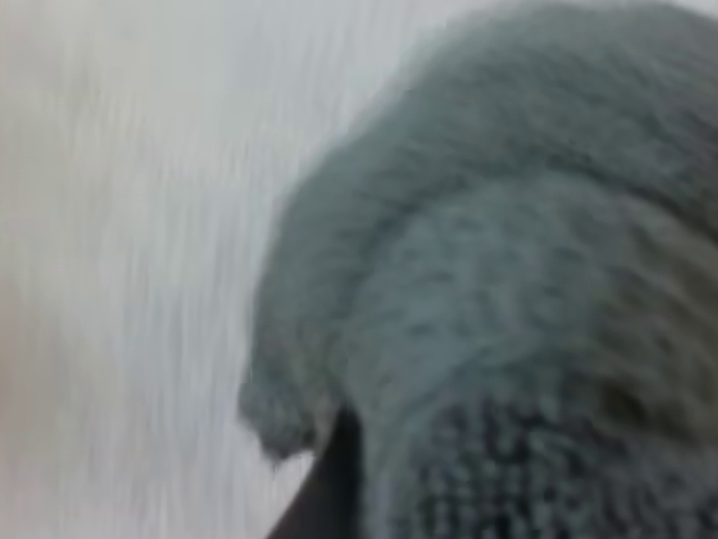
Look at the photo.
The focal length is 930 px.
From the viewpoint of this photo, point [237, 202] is 0.329 m away.
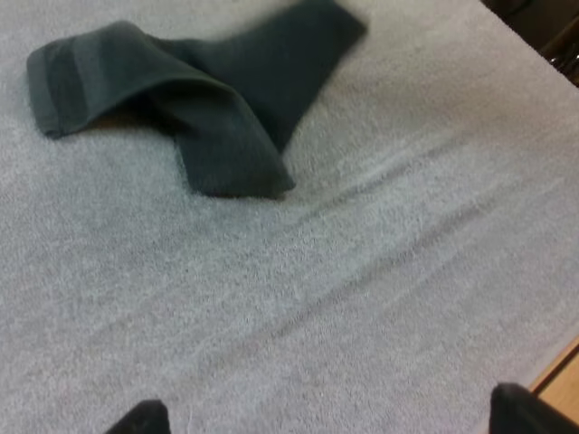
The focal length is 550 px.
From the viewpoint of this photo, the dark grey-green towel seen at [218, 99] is 0.452 m away.
